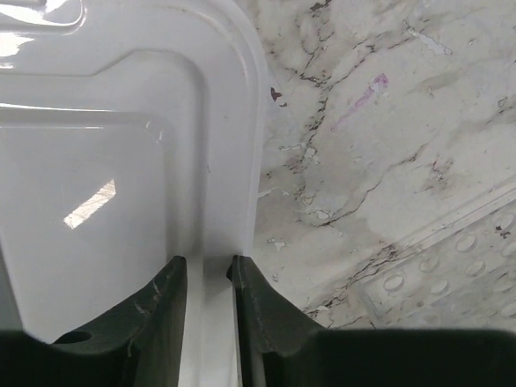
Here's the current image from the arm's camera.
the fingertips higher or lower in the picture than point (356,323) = Higher.
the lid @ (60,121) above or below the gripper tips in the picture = Above.
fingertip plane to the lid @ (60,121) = 2 centimetres.
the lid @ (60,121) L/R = Left.
